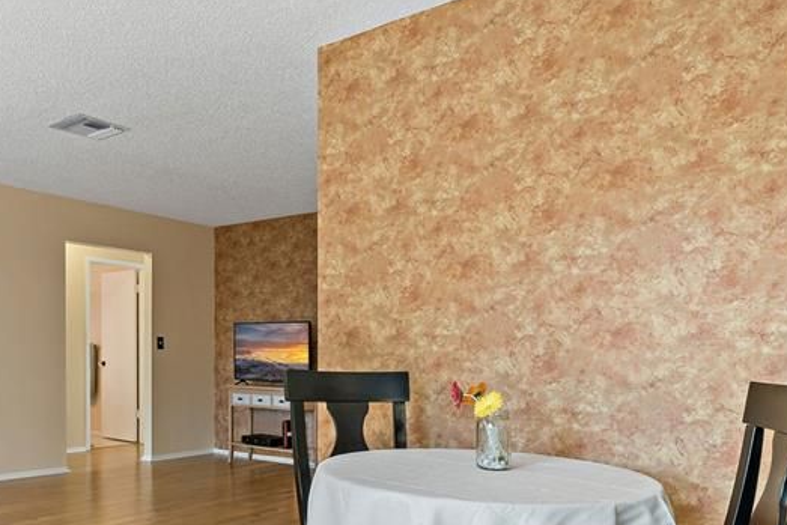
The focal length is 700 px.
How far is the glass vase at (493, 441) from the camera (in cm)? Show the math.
Edge pixels: (494, 413), (494, 471)
Actual size: about 16.8 cm
Size in pixels = 471 - 413 = 58 px
Distance = focal length * actual size / size in pixels = 700 * 16.8 / 58 = 202.8 cm
